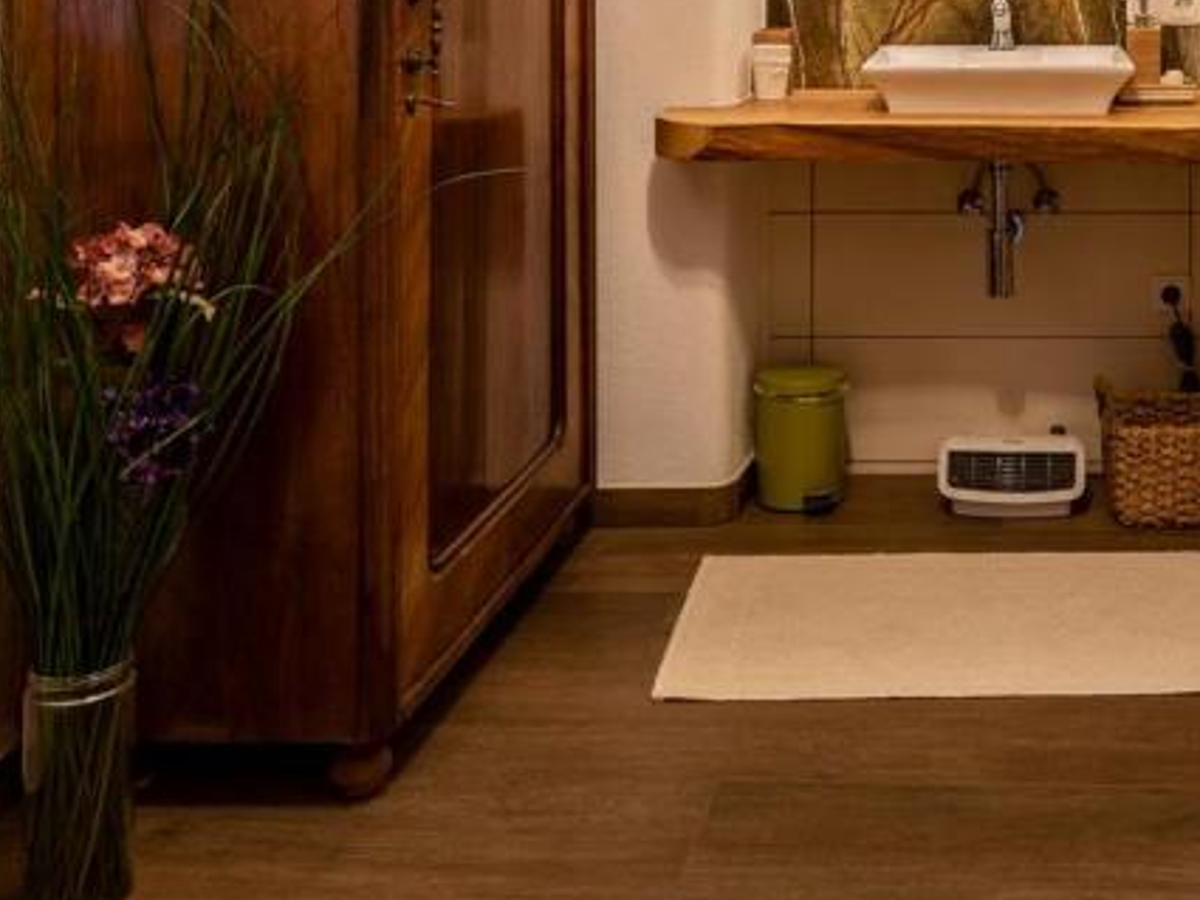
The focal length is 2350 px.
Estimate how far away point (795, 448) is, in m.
4.668
